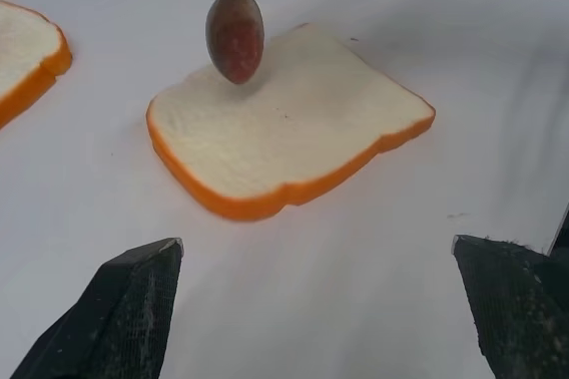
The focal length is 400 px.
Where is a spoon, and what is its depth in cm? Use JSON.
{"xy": [233, 35], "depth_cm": 17.1}
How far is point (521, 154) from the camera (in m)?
0.215
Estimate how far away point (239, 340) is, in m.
0.144
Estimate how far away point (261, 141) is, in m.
0.195
